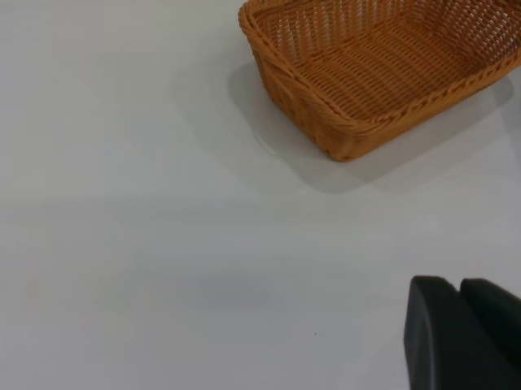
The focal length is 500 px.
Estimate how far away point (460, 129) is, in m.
0.54
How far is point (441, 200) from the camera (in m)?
0.49
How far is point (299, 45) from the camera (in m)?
0.56
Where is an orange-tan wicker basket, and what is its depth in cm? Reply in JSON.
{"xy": [359, 71], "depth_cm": 57.1}
